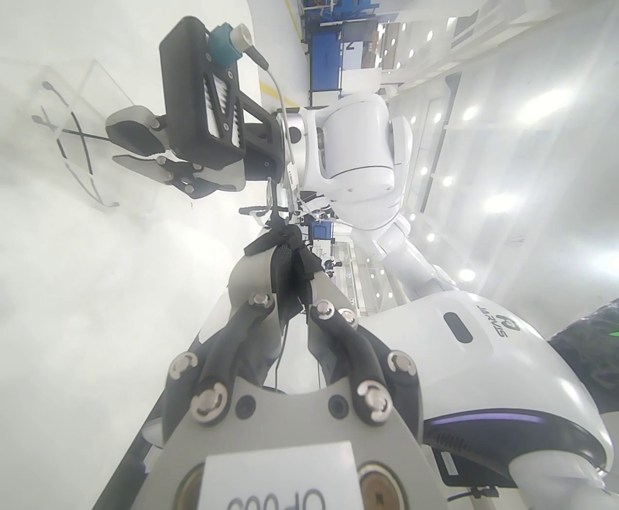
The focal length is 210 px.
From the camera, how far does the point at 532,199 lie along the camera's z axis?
3840 mm

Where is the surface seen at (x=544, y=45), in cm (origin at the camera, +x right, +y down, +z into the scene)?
(404.9, -342.2, 353.7)

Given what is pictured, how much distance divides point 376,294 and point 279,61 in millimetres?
4890

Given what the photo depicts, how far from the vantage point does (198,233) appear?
393mm

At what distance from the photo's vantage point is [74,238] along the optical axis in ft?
0.662

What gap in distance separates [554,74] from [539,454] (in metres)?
5.834

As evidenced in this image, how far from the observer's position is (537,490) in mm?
289

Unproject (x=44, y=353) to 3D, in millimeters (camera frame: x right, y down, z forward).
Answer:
(-214, 84, 182)

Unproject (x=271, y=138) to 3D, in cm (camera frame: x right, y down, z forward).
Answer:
(-2.4, -10.4, 19.4)

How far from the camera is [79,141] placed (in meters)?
0.204

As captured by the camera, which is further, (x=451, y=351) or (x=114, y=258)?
(x=451, y=351)

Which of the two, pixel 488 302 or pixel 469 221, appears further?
pixel 469 221

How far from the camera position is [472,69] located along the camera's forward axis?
180.08 inches

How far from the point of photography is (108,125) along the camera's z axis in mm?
194

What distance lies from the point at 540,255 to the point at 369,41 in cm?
538.2

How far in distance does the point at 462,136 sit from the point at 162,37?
643.3cm

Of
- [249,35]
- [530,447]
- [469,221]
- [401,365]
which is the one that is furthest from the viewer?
[469,221]

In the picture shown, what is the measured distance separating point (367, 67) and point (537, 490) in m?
6.813

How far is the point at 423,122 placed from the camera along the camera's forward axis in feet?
18.867

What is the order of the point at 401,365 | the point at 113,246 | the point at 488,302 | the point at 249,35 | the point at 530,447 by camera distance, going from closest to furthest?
the point at 401,365, the point at 249,35, the point at 113,246, the point at 530,447, the point at 488,302

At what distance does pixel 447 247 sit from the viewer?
5.328m

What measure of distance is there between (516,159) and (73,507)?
6.042m
